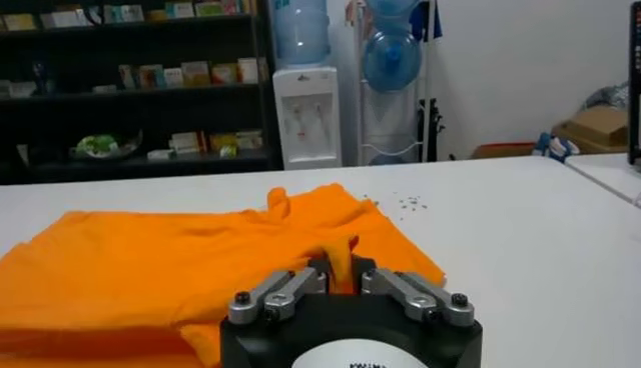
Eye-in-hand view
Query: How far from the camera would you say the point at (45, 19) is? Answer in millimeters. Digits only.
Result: 1653
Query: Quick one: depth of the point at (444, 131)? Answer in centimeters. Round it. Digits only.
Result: 193
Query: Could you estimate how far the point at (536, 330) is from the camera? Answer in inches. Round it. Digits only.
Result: 11
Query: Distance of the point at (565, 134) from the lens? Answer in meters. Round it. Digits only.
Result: 1.77
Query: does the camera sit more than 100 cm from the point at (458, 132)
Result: yep
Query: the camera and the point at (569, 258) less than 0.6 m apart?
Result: yep
